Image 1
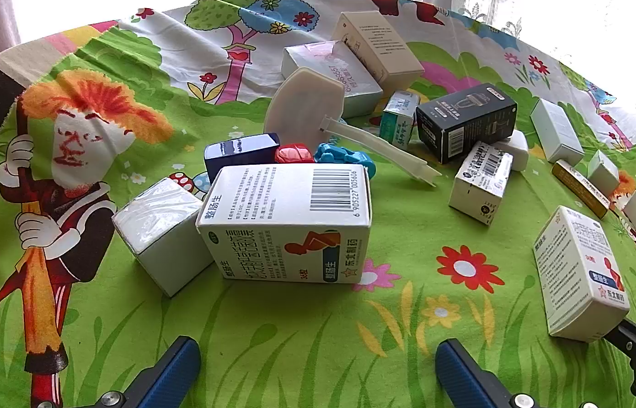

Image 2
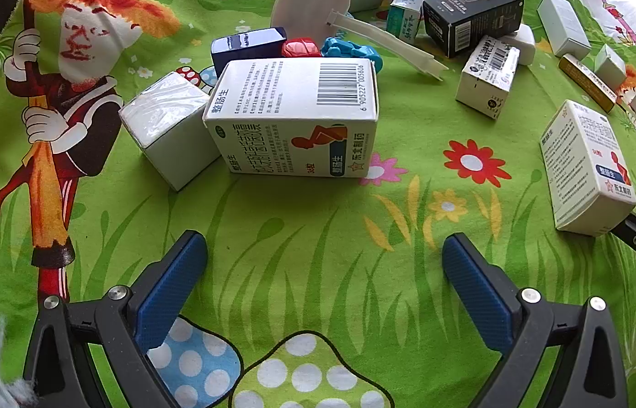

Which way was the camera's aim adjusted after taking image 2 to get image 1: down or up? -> up
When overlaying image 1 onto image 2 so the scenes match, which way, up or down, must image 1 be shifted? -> up
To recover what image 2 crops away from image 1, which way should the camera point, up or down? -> up
